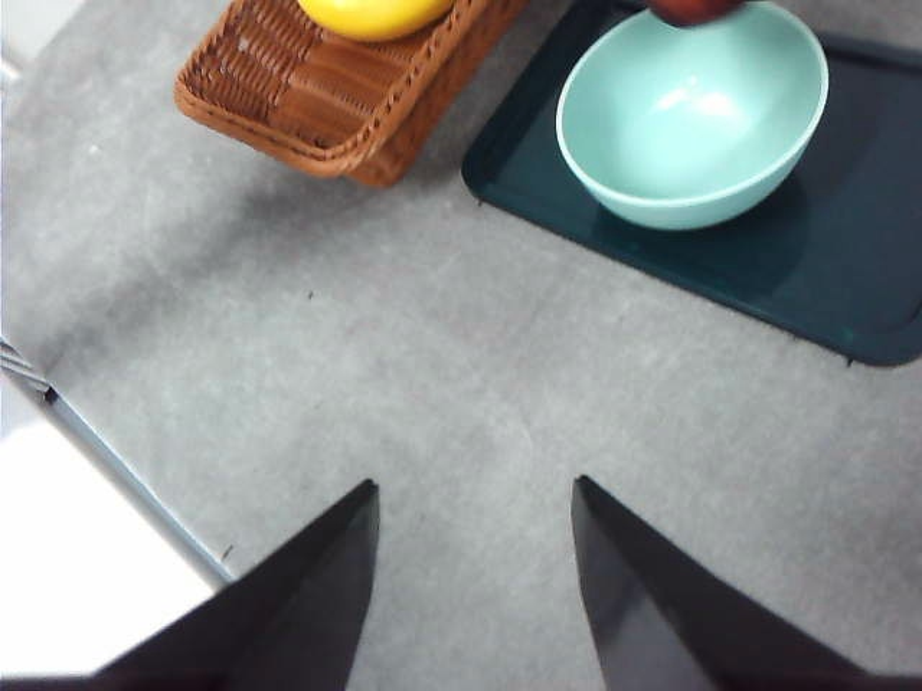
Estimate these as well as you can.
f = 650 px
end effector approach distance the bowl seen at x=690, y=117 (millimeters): 273
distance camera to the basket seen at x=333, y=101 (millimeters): 465
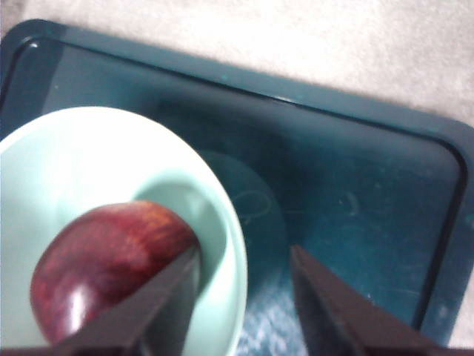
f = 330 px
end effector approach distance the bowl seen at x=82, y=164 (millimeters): 35
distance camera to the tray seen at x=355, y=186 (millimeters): 152
